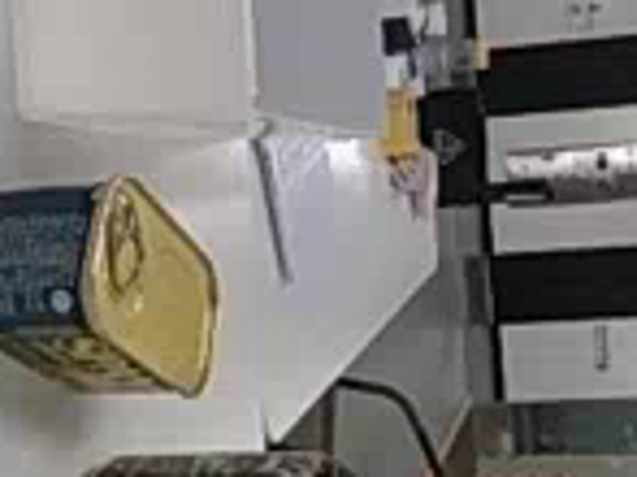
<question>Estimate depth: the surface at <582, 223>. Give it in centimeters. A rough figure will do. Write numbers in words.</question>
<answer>Nine hundred fifty-six centimetres.</answer>
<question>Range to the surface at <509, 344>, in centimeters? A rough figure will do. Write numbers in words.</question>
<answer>Nine hundred ninety-four centimetres.</answer>
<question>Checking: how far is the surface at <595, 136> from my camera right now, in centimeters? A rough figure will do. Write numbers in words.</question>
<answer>Nine hundred thirty-eight centimetres.</answer>
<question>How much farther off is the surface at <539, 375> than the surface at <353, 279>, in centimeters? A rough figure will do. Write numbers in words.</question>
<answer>Eight hundred sixty centimetres.</answer>
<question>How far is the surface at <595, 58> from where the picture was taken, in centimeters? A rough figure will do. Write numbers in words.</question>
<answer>Nine hundred twenty-seven centimetres.</answer>
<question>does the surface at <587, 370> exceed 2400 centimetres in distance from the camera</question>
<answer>No.</answer>
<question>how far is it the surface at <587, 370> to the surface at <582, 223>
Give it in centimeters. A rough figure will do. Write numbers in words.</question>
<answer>One hundred fifty-four centimetres.</answer>
